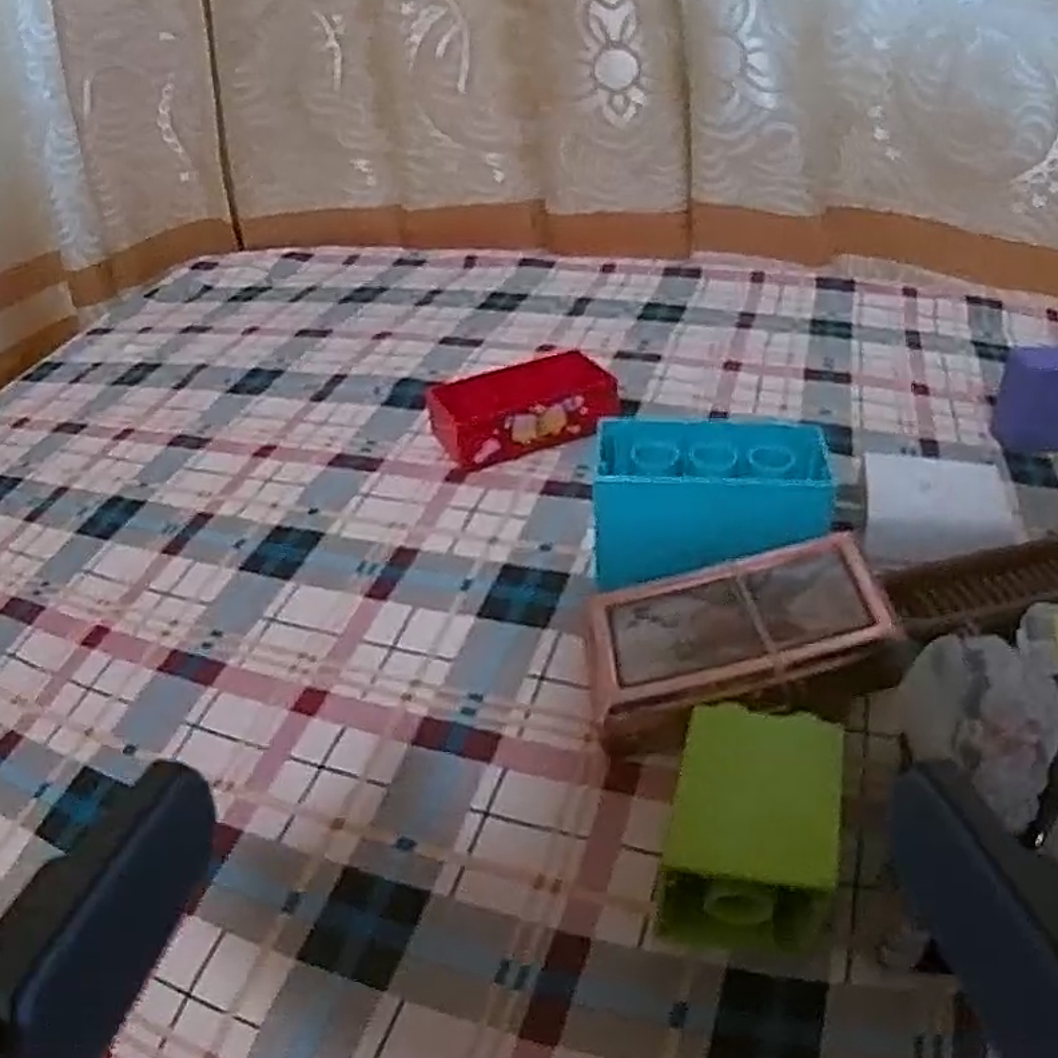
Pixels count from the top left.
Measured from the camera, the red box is twenty-eight centimetres away.
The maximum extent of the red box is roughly seven centimetres.
